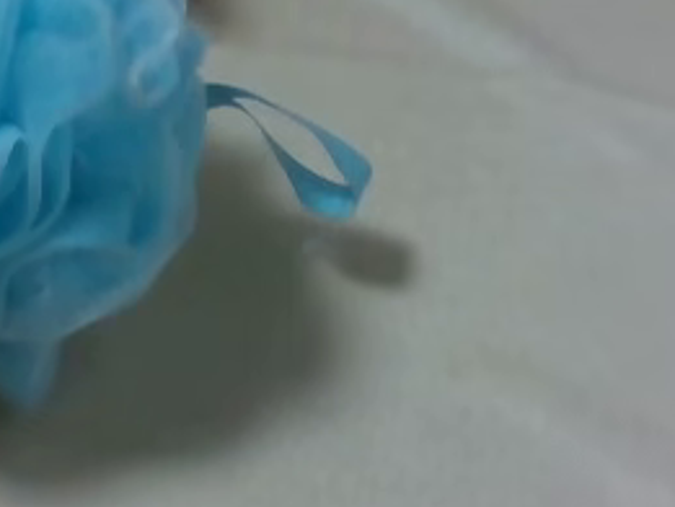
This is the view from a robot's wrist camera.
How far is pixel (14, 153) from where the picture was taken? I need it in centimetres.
about 35.9 centimetres

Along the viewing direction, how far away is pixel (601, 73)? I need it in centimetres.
about 54.0 centimetres

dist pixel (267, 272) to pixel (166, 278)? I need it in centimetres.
about 3.0 centimetres

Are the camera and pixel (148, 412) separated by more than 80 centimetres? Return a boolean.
false

